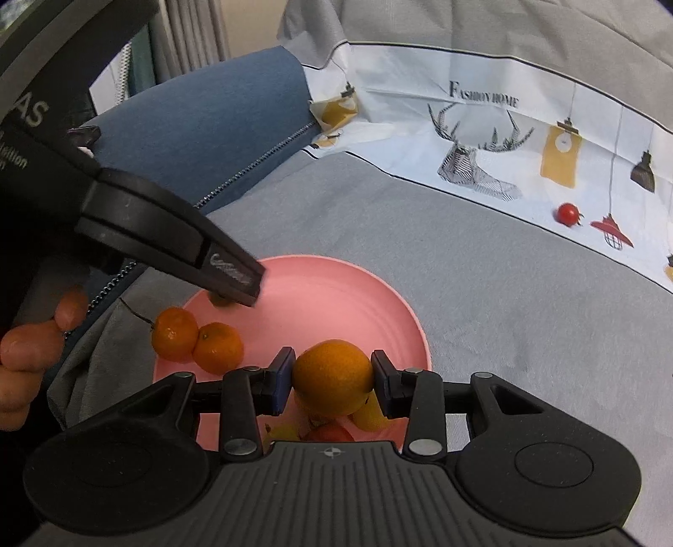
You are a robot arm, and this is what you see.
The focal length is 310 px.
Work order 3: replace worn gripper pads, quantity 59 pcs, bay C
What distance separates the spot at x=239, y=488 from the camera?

approximately 4.4 cm

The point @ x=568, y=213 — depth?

approximately 31.2 cm

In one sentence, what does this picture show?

A black gripper holds a small orange fruit above a pink plate with more fruit on it, on a grey cloth, while a hand holds a black device at the left.

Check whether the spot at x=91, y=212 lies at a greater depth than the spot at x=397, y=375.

no

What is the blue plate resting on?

The plate is actually pink, and it rests on a grey cloth.

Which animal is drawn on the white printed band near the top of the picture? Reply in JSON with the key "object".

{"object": "deer"}

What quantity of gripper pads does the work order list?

59 pcs

